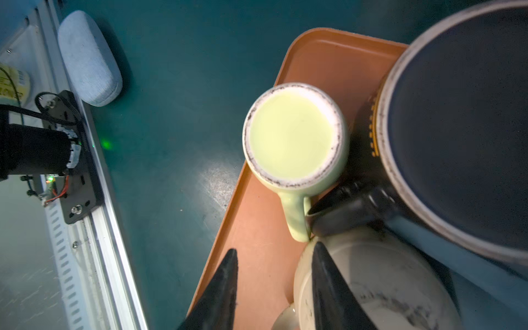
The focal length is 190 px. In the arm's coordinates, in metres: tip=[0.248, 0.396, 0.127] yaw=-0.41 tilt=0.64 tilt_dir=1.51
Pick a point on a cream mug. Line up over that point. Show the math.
Cream mug: pixel (296, 131)
Going straight down, the gripper lands at: (289, 214)
Error right in the image ≈ 0.017 m
Error up in the image ≈ 0.061 m
Image right, in the arm's axes = (cos(yaw), sin(yaw)) = (cos(-0.41), sin(-0.41)) = (0.917, -0.399)
Image up, in the arm's axes = (-sin(yaw), cos(yaw)) = (0.399, 0.917)
Move = error right · image right + error up · image up = 0.017 · (0.917, -0.399) + 0.061 · (0.399, 0.917) = (0.040, 0.049) m
Goal = tip + move = (0.248, 0.396) + (0.040, 0.049) = (0.288, 0.445) m
Distance to move = √(0.040² + 0.049²) = 0.063 m
Lined up before the move (within 0.02 m)? 0.063 ≥ 0.02, so no
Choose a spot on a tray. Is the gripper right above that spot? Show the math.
Tray: pixel (343, 62)
Going straight down, the gripper lands at: (289, 214)
Error right in the image ≈ 0.062 m
Error up in the image ≈ 0.153 m
Image right, in the arm's axes = (cos(yaw), sin(yaw)) = (cos(-0.41), sin(-0.41)) = (0.917, -0.399)
Image up, in the arm's axes = (-sin(yaw), cos(yaw)) = (0.399, 0.917)
Move = error right · image right + error up · image up = 0.062 · (0.917, -0.399) + 0.153 · (0.399, 0.917) = (0.118, 0.116) m
Goal = tip + move = (0.248, 0.396) + (0.118, 0.116) = (0.366, 0.512) m
Distance to move = √(0.118² + 0.116²) = 0.165 m
Lined up (within 0.02 m)? 0.165 ≥ 0.02, so no
